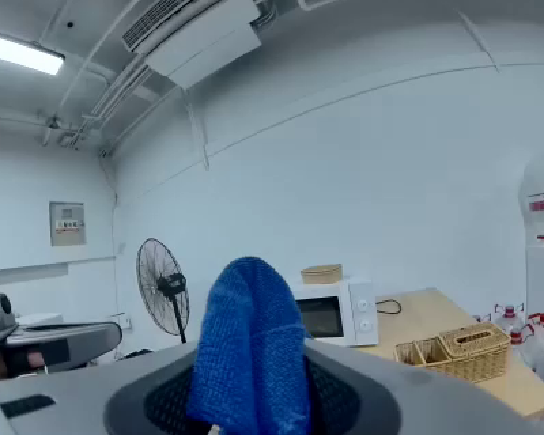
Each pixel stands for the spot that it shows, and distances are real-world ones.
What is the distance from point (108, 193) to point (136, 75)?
1782 millimetres

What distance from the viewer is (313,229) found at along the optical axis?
1.49 metres

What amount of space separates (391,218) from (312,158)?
700 mm

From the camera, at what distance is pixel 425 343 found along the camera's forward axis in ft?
1.47

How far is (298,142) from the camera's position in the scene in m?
1.57

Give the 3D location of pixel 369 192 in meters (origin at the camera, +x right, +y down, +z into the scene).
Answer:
(0.665, -0.180, 1.357)

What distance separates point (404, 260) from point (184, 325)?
1783 mm

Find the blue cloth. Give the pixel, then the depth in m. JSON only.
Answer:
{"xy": [248, 355], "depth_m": 0.072}

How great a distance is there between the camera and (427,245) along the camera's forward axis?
1.19 metres

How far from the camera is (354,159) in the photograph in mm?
1409

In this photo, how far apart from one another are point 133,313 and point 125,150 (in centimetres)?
239.6

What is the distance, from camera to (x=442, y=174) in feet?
3.85

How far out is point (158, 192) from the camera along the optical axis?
2189 millimetres

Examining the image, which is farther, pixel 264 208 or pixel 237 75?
pixel 237 75

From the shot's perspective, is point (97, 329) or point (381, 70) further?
point (381, 70)

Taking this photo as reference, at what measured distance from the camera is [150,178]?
227.3 cm

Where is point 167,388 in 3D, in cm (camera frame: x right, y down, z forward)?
(-3.6, 5.9, 5.2)

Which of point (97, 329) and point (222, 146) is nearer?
point (97, 329)
